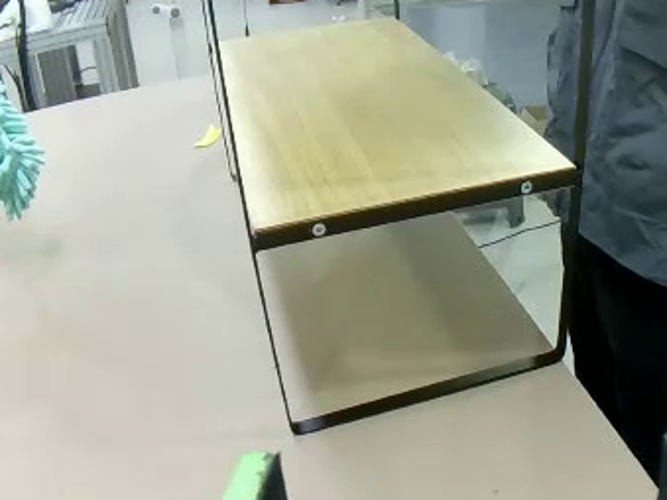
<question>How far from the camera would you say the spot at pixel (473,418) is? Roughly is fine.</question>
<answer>47 cm.</answer>
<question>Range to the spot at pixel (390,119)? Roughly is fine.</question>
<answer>50 cm.</answer>
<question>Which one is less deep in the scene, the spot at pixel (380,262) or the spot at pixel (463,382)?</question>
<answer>The spot at pixel (463,382).</answer>
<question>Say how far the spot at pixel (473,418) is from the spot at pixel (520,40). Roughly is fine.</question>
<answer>368 cm.</answer>
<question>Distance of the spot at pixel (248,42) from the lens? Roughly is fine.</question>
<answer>71 cm.</answer>
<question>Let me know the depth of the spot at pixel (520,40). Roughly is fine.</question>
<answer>378 cm.</answer>
